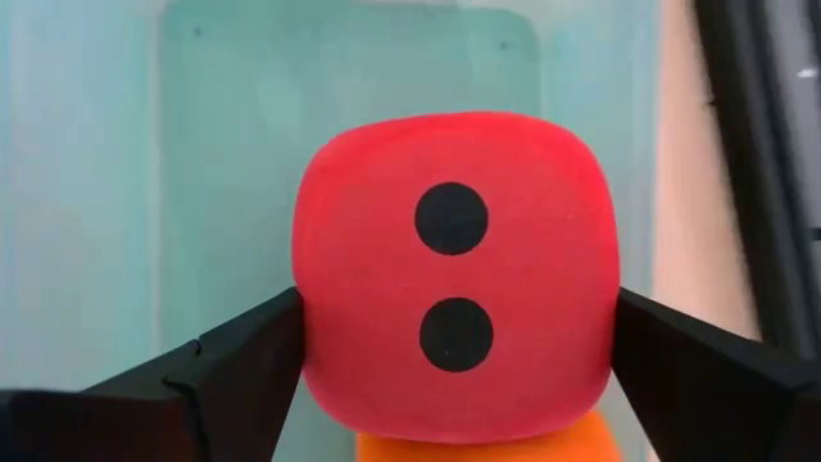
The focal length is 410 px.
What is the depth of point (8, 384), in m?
0.16
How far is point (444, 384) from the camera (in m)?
0.09
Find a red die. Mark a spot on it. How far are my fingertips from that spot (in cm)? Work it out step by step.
Where the fingertips would meet: pixel (452, 302), depth: about 10.9 cm
Red die: pixel (457, 248), depth: about 9.1 cm
Forward = object depth - fingertip depth = 9.1 - 10.9 = -1.8 cm
Right of the fingertips: about -0.1 cm
Down from the fingertips: about -1.5 cm
Straight-line distance = sqrt(forward^2 + right^2 + down^2) = sqrt((-1.8)^2 + (-0.1)^2 + (-1.5)^2) = 2.3 cm
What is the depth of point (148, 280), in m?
0.17
